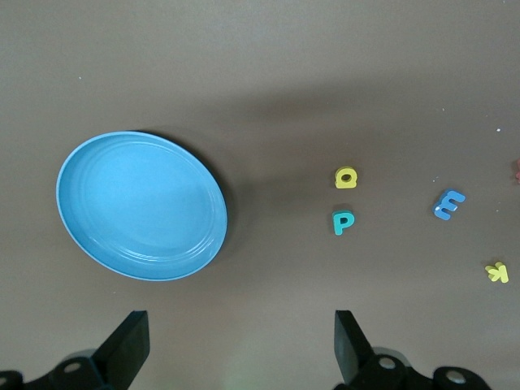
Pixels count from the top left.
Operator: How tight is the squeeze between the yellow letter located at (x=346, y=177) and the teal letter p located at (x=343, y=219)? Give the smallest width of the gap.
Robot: 31 mm
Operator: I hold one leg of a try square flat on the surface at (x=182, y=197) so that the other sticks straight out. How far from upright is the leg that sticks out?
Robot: 3°
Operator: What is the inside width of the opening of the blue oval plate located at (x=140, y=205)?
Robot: 188 mm
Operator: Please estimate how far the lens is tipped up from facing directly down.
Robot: 25°
